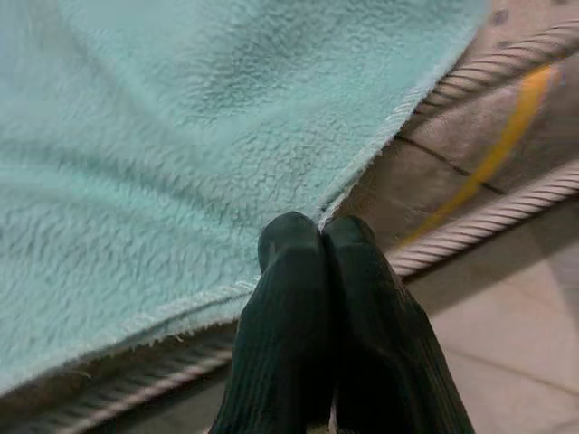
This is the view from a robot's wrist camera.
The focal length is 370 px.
Point <215, 207> lies at roughly 102 millimetres from the camera.
The camera is separated from point <299, 171> by 104 millimetres.
The camera is separated from point <298, 42> by 108 millimetres.
From the viewpoint of this photo, point <334, 62> is 110 millimetres away.
As the crow flies, point <298, 42> to point <129, 267> is 79 millimetres.
